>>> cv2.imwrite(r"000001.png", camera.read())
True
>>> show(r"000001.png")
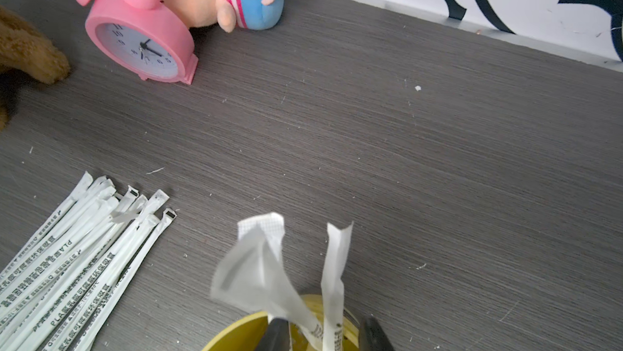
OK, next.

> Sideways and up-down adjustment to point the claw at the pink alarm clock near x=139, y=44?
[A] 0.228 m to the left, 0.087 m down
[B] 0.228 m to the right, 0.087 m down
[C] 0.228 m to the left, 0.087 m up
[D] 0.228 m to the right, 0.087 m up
[C] 0.228 m to the left, 0.087 m up
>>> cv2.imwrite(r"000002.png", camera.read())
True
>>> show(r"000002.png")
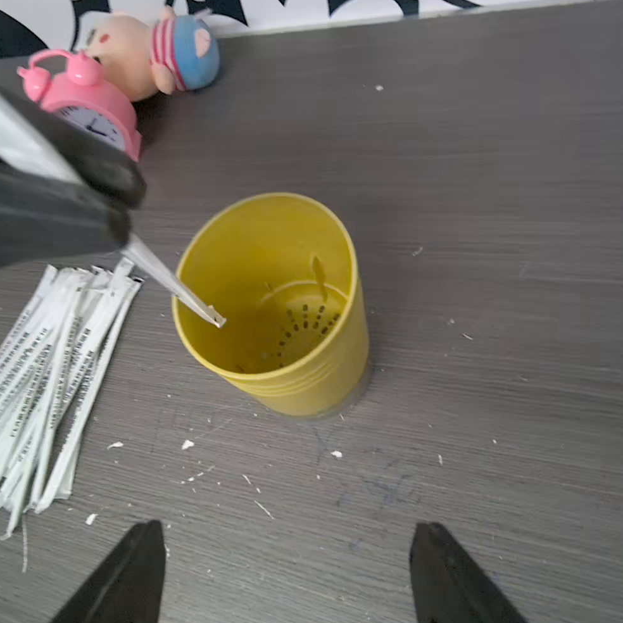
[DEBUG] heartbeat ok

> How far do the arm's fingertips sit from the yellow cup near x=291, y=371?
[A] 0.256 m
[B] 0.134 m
[B] 0.134 m
